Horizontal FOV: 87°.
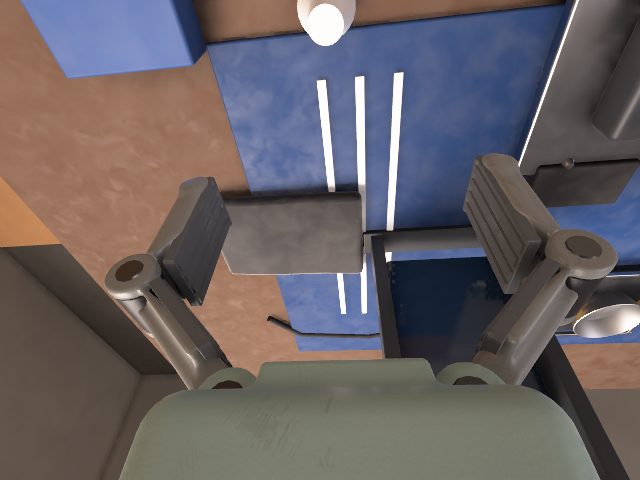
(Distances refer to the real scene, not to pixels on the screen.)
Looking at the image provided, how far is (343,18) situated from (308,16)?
32mm

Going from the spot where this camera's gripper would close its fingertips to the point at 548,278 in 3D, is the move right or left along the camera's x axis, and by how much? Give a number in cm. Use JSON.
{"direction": "right", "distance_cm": 4.6}

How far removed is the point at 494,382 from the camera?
0.07m

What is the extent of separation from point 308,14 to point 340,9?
2.9 cm

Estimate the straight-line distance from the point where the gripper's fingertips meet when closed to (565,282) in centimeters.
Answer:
7.9

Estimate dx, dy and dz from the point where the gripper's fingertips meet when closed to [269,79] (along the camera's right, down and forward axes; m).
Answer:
(-0.075, -0.192, 0.312)

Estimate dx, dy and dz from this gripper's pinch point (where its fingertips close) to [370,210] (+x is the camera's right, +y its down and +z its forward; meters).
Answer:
(0.081, -0.033, 0.465)

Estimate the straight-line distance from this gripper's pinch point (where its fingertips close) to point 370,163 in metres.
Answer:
0.42

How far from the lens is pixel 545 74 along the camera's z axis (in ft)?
1.39

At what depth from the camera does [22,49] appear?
436 millimetres

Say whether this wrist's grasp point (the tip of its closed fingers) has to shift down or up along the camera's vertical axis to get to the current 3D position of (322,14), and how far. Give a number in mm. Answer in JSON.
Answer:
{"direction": "up", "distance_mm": 174}

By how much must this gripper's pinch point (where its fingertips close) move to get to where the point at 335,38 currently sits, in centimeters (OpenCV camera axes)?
(0.5, -16.1, 16.9)

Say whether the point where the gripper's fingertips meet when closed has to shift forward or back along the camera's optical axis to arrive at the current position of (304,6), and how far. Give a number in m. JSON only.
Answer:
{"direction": "forward", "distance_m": 0.194}

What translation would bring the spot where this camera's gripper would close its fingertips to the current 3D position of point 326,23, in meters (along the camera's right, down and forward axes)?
(-0.003, -0.169, 0.161)

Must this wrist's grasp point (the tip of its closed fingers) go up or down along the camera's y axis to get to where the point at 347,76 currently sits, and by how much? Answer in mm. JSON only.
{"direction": "up", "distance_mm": 194}

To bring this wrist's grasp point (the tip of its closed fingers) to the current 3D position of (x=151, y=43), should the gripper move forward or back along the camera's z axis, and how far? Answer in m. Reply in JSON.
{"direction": "forward", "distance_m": 0.239}

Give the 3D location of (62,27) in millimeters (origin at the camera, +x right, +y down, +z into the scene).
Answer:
(-277, -229, 364)

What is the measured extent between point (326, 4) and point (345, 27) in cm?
6.5

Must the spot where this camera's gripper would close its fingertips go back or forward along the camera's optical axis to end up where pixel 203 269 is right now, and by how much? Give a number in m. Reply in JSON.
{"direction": "back", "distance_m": 0.017}

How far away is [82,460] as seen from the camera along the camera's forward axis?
2.26 m
